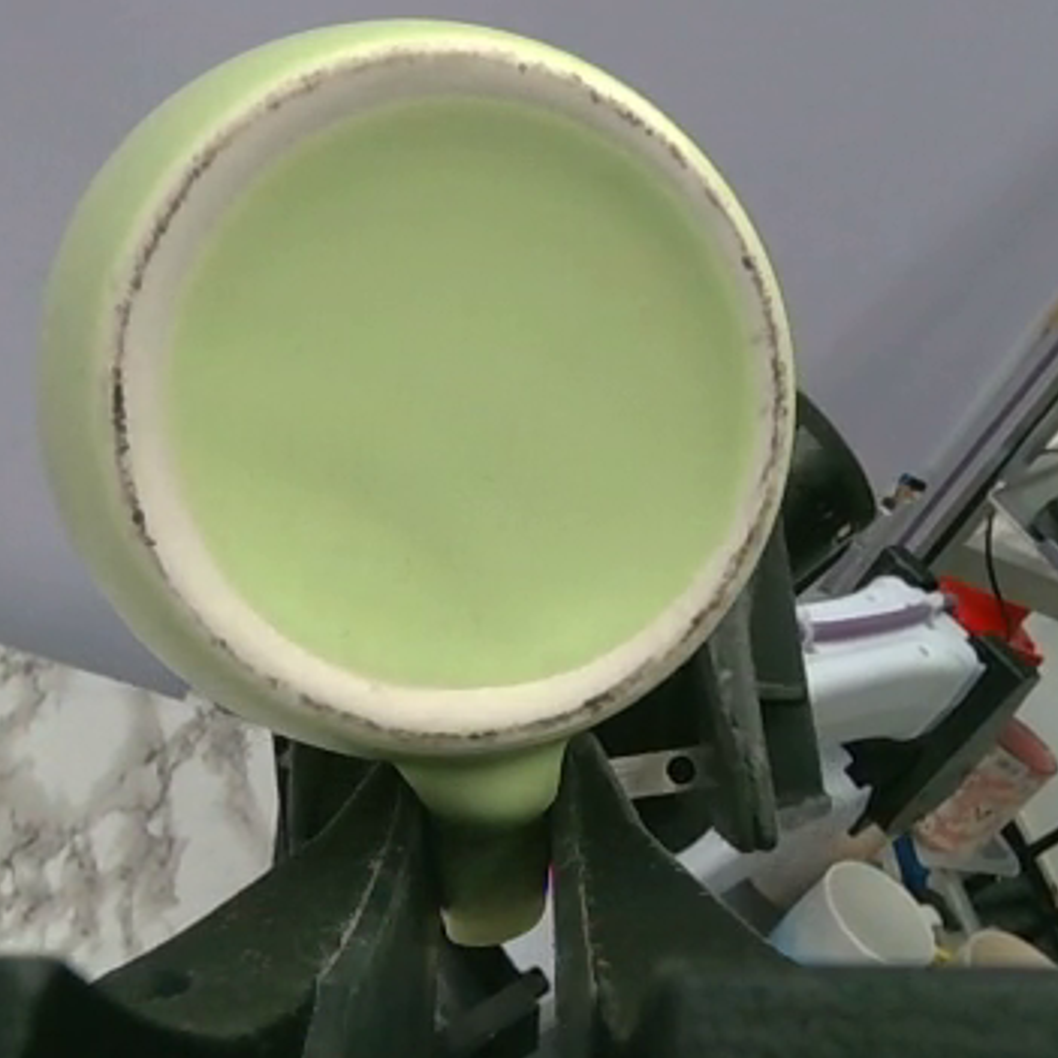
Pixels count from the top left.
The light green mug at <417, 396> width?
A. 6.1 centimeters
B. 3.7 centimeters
A.
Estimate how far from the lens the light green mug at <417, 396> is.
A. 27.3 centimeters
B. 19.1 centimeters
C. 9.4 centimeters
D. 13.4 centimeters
C.
